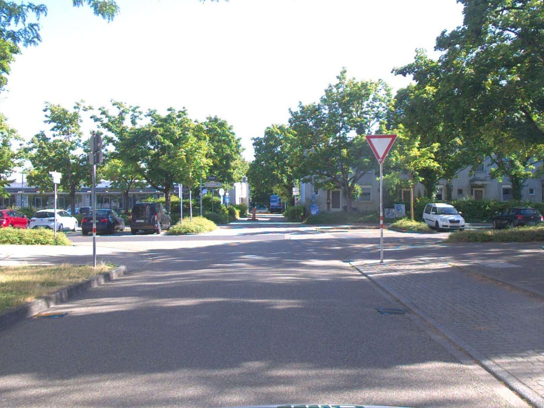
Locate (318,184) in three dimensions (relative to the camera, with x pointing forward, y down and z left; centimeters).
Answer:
(4531, -154, -387)

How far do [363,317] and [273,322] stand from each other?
4.29ft

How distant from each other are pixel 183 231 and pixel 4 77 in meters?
13.4

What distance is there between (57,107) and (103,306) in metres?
39.0

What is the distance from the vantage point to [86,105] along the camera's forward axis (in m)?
41.6

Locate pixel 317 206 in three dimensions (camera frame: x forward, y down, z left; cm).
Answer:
(5185, 25, -432)

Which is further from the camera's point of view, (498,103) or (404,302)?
(498,103)

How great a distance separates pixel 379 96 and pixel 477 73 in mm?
24306

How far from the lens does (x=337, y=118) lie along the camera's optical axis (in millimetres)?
40716

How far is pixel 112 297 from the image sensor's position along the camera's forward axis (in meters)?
9.75

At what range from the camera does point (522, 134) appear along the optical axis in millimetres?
17306

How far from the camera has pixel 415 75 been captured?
68.0 feet

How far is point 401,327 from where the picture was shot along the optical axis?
693cm

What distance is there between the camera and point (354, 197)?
165 feet

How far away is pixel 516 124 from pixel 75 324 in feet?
49.7

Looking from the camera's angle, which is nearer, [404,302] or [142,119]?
[404,302]

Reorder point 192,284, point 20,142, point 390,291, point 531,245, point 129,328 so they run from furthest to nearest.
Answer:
point 20,142 → point 531,245 → point 192,284 → point 390,291 → point 129,328

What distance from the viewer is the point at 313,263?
14.7 metres

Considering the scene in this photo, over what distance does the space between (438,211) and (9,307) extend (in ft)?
94.7

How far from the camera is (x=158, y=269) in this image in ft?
45.5

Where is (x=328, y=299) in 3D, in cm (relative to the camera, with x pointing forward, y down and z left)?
(908, 150, -94)

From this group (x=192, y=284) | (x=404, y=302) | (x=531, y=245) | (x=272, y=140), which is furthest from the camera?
(x=272, y=140)

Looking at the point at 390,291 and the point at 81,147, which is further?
the point at 81,147
